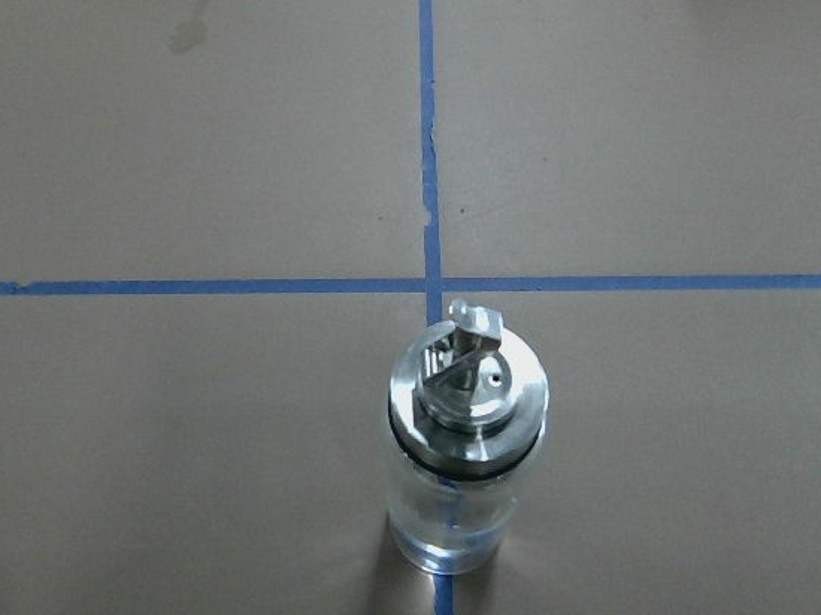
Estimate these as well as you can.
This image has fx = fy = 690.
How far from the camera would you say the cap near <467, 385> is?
21.5 centimeters.
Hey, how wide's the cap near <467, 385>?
5.4 centimeters.
